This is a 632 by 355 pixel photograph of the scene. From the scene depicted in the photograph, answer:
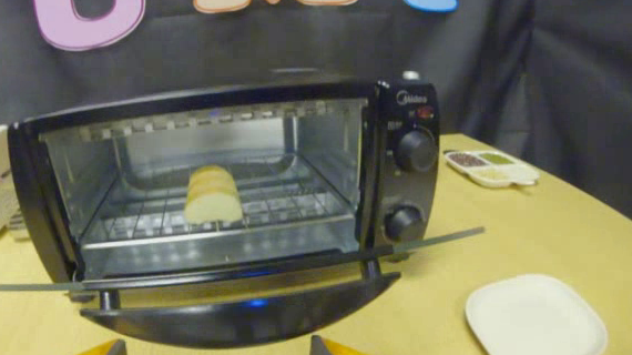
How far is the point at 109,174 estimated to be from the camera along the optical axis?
0.36 metres

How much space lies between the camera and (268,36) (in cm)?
69.6

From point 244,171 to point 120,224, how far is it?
0.20m

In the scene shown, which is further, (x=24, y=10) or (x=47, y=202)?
(x=24, y=10)

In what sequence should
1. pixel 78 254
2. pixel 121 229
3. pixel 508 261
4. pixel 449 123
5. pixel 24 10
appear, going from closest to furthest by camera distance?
pixel 78 254 → pixel 121 229 → pixel 508 261 → pixel 24 10 → pixel 449 123

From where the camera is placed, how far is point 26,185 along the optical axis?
0.668 ft

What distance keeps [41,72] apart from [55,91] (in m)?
0.07

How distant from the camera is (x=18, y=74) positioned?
0.59 m

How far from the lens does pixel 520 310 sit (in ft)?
0.90

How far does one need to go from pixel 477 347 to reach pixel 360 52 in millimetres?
694

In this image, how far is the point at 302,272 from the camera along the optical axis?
0.32m

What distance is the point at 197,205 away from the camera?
0.29 metres

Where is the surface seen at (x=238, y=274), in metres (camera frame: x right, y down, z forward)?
(-0.063, 0.095, 0.293)

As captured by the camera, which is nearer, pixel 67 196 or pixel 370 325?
pixel 67 196

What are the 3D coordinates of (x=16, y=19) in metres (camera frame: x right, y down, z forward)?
(-0.632, -0.447, 0.534)

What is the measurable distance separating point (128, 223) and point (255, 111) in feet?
0.59

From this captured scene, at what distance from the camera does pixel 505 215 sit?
1.551ft
